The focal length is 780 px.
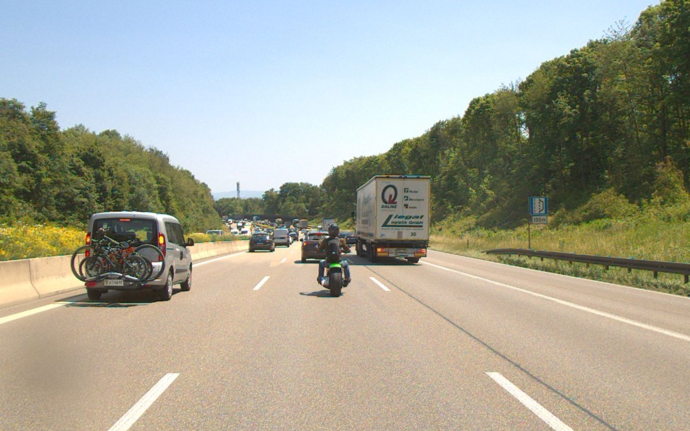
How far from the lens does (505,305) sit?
16381 millimetres

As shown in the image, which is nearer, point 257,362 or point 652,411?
point 652,411

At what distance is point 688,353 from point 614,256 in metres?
17.1

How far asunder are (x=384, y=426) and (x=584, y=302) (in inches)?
476

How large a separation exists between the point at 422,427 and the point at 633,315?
969cm

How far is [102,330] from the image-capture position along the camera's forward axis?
11.7 meters

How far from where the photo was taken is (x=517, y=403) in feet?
22.8

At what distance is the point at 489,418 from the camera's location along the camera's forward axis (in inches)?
256

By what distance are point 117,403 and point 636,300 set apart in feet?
46.3

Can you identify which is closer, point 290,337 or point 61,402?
point 61,402

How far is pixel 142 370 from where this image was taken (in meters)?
8.38

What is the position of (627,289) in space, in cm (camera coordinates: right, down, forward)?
(764, 191, 2130)

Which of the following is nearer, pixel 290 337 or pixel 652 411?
pixel 652 411

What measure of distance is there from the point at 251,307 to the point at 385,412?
9.11 metres

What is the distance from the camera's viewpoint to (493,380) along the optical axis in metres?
8.01

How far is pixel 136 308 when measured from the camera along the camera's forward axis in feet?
48.7

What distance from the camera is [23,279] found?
635 inches

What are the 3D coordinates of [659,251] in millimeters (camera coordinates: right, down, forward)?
(10403, 1136, 26142)

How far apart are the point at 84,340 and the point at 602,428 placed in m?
7.17

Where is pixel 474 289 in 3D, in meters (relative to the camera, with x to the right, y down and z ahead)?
(3.43, 1.86, 20.77)

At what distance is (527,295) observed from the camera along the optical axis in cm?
1893

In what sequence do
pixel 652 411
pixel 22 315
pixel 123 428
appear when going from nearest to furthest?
pixel 123 428, pixel 652 411, pixel 22 315

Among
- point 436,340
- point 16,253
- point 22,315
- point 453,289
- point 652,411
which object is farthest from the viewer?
point 453,289
